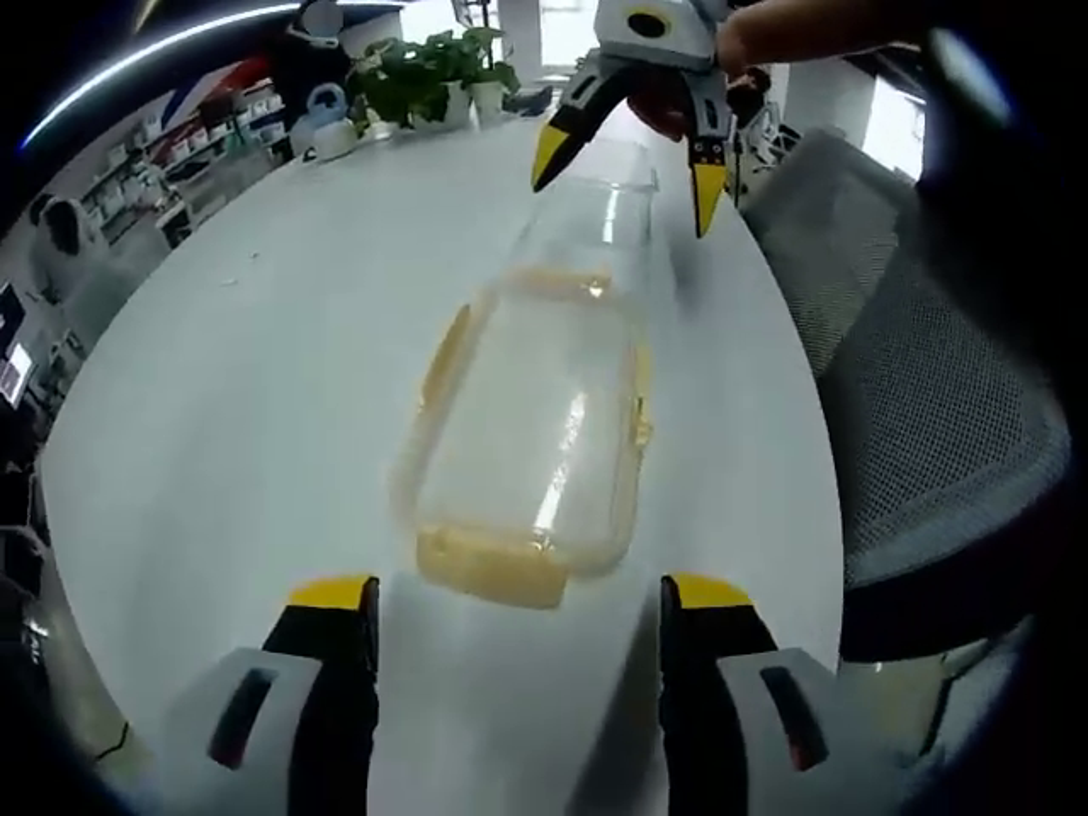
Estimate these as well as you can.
i wonder if the container located at x=515, y=480 is wider than 20 cm
(A) No
(B) Yes
(A)

